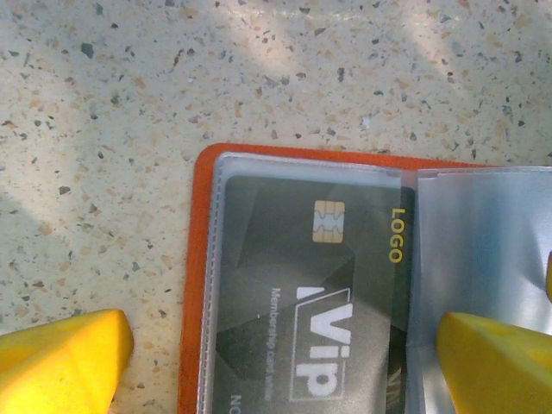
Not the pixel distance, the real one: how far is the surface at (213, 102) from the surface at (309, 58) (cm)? 3.2 cm
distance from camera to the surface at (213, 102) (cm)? 9.7 cm
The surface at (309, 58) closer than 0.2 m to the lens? Yep
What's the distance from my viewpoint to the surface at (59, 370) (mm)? 67 mm
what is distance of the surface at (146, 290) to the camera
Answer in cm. 9.5 cm
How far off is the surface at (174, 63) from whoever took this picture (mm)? 96 mm
